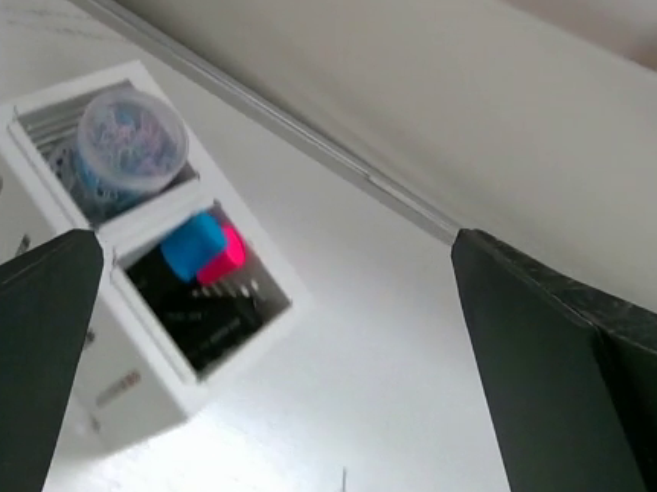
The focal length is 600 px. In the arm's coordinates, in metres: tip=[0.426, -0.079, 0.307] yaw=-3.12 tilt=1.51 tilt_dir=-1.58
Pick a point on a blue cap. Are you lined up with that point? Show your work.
Blue cap: pixel (197, 242)
Going straight down, the gripper lands at: (35, 446)
Offset right in the image: about 0.040 m
Offset up in the image: about 0.088 m
Image right, in the arm's axes = (cos(yaw), sin(yaw)) = (cos(-3.12), sin(-3.12)) = (-1.000, -0.022)
Image up, in the arm's axes = (-sin(yaw), cos(yaw)) = (0.022, -1.000)
Move = offset right * image right + offset up * image up = 0.040 * (-1.000, -0.022) + 0.088 * (0.022, -1.000) = (-0.038, -0.089) m
Target = tip + move = (0.426, -0.079) + (-0.038, -0.089) = (0.388, -0.168) m
Distance to move = sqrt((-0.038)^2 + (-0.089)^2) = 0.097 m
Lined up (within 0.02 m)? 0.097 >= 0.02, so no
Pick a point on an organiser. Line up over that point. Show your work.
Organiser: pixel (139, 384)
Going straight down, the gripper lands at: (35, 446)
Offset right in the image: about 0.026 m
Offset up in the image: about 0.014 m
Image right, in the arm's axes = (cos(yaw), sin(yaw)) = (cos(-3.12), sin(-3.12)) = (-1.000, -0.022)
Image up, in the arm's axes = (-sin(yaw), cos(yaw)) = (0.022, -1.000)
Move = offset right * image right + offset up * image up = 0.026 * (-1.000, -0.022) + 0.014 * (0.022, -1.000) = (-0.026, -0.015) m
Target = tip + move = (0.426, -0.079) + (-0.026, -0.015) = (0.400, -0.094) m
Distance to move = sqrt((-0.026)^2 + (-0.015)^2) = 0.030 m
Already lined up (within 0.02 m)? 0.030 >= 0.02, so no
